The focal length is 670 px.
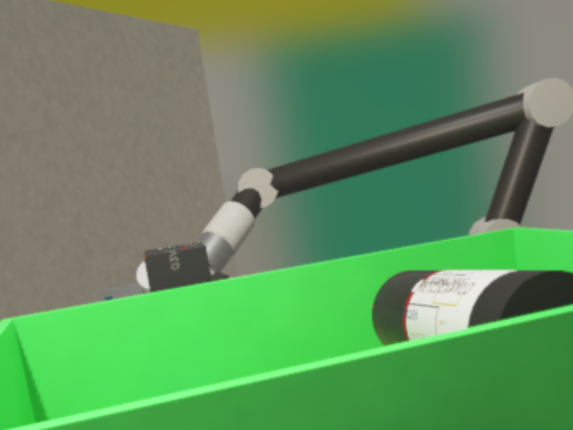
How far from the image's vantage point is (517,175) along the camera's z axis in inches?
38.53

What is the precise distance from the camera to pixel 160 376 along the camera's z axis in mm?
713

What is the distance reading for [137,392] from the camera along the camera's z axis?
0.707 meters

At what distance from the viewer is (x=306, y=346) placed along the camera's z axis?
2.475 ft

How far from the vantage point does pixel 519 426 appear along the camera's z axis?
382 millimetres

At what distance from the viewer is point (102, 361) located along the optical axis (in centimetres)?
69.8

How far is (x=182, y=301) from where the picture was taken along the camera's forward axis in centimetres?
71.9

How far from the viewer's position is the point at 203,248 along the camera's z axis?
2.619 ft
